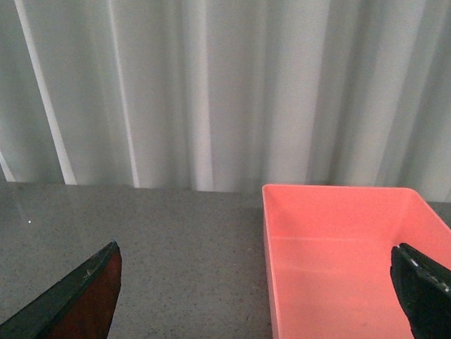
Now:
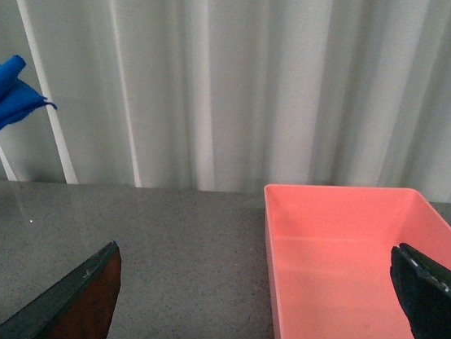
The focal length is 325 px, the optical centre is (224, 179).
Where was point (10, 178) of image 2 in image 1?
[8, 179]
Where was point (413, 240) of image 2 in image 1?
[411, 240]
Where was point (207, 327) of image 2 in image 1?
[205, 327]
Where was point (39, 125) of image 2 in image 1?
[37, 126]
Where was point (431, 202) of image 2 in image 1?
[428, 202]
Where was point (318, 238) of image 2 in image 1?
[316, 238]
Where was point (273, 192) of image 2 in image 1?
[271, 192]
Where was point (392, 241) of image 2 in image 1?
[391, 241]
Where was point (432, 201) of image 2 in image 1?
[430, 201]
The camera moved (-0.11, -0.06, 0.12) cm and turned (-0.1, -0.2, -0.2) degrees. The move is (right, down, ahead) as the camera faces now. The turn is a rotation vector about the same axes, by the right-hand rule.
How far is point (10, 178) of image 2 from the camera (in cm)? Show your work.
Same point in image 1: (8, 179)
Lens distortion: small
Corrected for the turn = (8, 179) rotated by (0.1, 0.2, 0.2) degrees = (10, 178)
Shift in x = 10 - 10 = 0 px, too small to triangulate
Estimated depth: about 74.2 cm
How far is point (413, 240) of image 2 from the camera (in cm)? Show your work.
Same point in image 1: (411, 240)
Lens distortion: small
Corrected for the turn = (411, 240) rotated by (0.1, 0.2, 0.2) degrees = (412, 240)
Shift in x = 412 - 413 = -1 px, too small to triangulate
Estimated depth: about 50.2 cm
